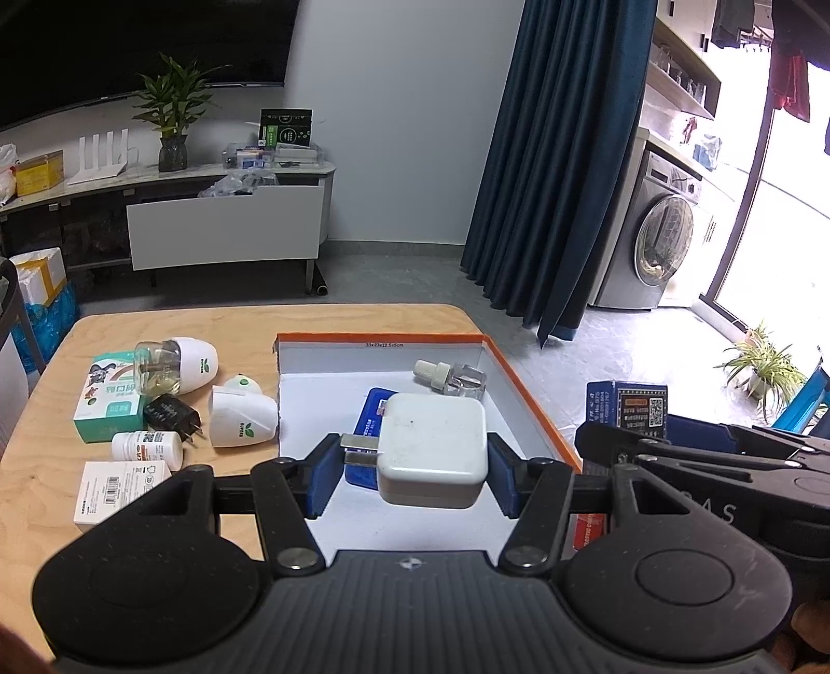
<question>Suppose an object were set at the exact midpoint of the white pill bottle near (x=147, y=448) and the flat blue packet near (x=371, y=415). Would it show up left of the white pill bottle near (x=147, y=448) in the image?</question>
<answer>no</answer>
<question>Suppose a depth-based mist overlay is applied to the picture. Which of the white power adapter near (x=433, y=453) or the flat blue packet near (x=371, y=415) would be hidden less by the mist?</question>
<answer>the white power adapter</answer>
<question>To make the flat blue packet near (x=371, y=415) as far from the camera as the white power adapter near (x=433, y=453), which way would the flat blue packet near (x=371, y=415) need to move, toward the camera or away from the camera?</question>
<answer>toward the camera</answer>
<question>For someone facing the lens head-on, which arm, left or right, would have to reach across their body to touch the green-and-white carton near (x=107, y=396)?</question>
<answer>left</answer>
